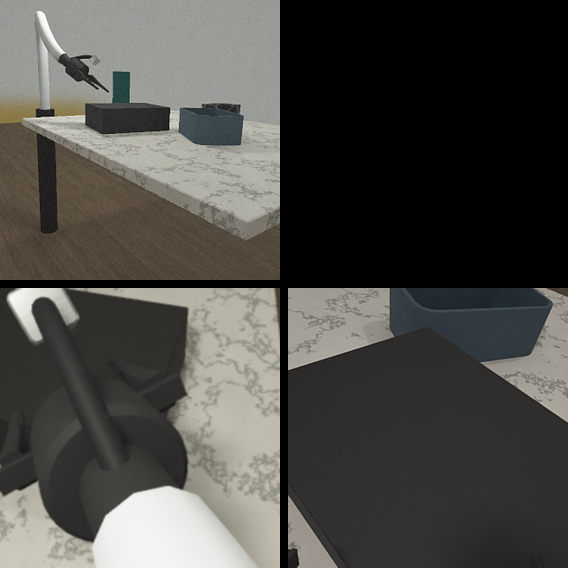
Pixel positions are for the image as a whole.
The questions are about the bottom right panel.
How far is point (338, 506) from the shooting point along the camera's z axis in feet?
0.52

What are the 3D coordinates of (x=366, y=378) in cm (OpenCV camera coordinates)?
(-5.3, -4.2, 23.5)

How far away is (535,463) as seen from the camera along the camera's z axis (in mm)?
193

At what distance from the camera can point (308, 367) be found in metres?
0.24

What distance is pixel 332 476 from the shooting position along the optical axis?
0.558ft

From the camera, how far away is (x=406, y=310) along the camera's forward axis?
36.6 cm

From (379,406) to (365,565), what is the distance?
0.377 feet

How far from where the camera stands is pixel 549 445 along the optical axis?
206 millimetres

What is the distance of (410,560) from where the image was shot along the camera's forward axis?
0.14m

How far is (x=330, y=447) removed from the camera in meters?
0.18

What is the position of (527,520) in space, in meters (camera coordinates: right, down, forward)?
(0.062, 0.058, 0.162)

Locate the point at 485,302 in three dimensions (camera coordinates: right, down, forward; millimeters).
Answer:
(113, -245, 515)

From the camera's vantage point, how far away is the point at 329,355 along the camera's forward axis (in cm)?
39.0
